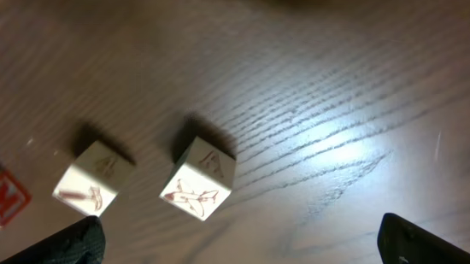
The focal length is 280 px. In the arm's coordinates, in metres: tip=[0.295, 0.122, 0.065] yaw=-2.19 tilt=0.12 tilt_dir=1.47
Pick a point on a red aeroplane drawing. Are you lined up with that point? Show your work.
Red aeroplane drawing: at (184, 196)
Spot straight below the gripper: (250, 136)
Error right in the image ≈ -0.034 m
Error up in the image ≈ -0.024 m
Image right, in the arm's axes = (cos(yaw), sin(yaw)) = (cos(-2.19), sin(-2.19)) = (-0.580, -0.814)
Image up, in the arm's axes = (-sin(yaw), cos(yaw)) = (0.814, -0.580)
Move = error right * image right + error up * image up = -0.034 * (-0.580, -0.814) + (-0.024) * (0.814, -0.580) = (0.000, 0.042) m
Goal = tip + move = (0.295, 0.122) + (0.000, 0.042) = (0.295, 0.164) m
Distance to move = sqrt(0.000^2 + 0.042^2) = 0.042 m
Lined up (within 0.02 m)? 0.042 >= 0.02, so no
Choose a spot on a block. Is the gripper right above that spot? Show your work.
Block: at (199, 184)
Spot straight below the gripper: (250, 136)
Error right in the image ≈ -0.024 m
Error up in the image ≈ -0.015 m
Image right, in the arm's axes = (cos(yaw), sin(yaw)) = (cos(-2.19), sin(-2.19)) = (-0.580, -0.814)
Image up, in the arm's axes = (-sin(yaw), cos(yaw)) = (0.814, -0.580)
Move = error right * image right + error up * image up = -0.024 * (-0.580, -0.814) + (-0.015) * (0.814, -0.580) = (0.002, 0.028) m
Goal = tip + move = (0.295, 0.122) + (0.002, 0.028) = (0.297, 0.150) m
Distance to move = sqrt(0.002^2 + 0.028^2) = 0.028 m
Lined up (within 0.02 m)? 0.028 >= 0.02, so no
